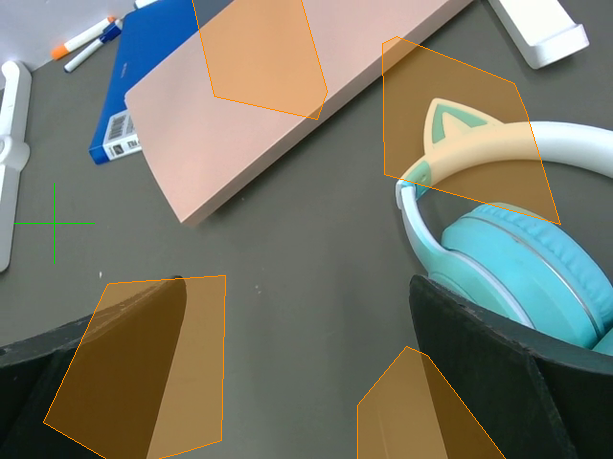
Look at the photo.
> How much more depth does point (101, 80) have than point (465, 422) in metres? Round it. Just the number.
0.41
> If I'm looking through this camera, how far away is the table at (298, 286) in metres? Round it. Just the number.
0.28
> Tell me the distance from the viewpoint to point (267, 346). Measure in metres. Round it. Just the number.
0.28
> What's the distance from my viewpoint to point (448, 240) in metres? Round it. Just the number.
0.20
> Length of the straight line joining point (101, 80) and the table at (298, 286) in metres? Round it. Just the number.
0.43
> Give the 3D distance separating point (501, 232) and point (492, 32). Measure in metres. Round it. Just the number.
0.21
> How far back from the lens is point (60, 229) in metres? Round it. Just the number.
0.42
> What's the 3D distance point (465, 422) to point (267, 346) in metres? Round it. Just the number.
0.19
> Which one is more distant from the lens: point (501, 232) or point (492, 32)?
point (492, 32)
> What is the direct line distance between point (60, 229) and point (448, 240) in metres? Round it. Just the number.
0.42
